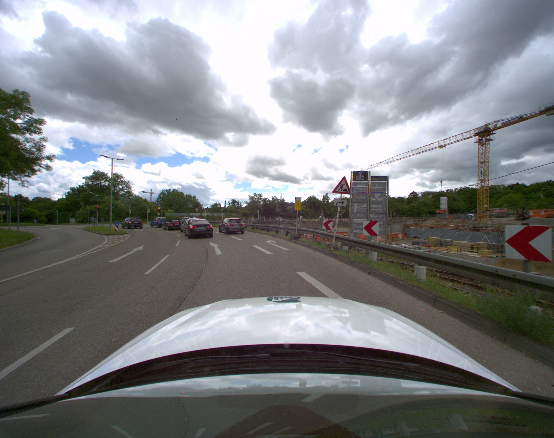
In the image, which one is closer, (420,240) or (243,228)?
(243,228)

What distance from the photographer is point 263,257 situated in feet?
26.5

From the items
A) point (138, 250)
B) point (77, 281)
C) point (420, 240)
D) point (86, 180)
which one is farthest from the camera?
point (420, 240)

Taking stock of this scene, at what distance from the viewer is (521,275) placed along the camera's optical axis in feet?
93.5

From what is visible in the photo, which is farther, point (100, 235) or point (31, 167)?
point (100, 235)

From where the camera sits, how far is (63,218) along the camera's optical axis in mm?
55905

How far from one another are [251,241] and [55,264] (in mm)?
8557

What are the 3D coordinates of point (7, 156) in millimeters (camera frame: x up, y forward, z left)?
(3618, 12415, 16352)

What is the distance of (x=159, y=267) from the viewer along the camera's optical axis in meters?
6.62

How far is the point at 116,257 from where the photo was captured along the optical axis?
8580 millimetres

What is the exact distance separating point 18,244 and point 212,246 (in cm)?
1300

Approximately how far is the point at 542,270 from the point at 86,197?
304 ft

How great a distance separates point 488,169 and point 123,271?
81.8 meters

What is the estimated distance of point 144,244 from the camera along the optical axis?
12.9 metres

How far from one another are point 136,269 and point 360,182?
27.8ft

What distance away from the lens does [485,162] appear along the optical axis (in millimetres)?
58400

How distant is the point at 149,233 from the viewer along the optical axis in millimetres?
21857

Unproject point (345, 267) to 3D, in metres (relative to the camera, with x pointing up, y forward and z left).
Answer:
(-1.59, 6.75, -2.11)

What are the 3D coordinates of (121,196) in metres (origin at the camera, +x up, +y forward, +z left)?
(6.30, 61.52, 47.19)

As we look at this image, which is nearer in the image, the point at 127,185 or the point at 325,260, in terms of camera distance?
the point at 325,260

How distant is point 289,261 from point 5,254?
1409cm

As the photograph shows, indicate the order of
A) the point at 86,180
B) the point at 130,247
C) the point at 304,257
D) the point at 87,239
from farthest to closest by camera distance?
the point at 86,180, the point at 87,239, the point at 130,247, the point at 304,257

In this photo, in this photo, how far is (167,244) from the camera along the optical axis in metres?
12.4
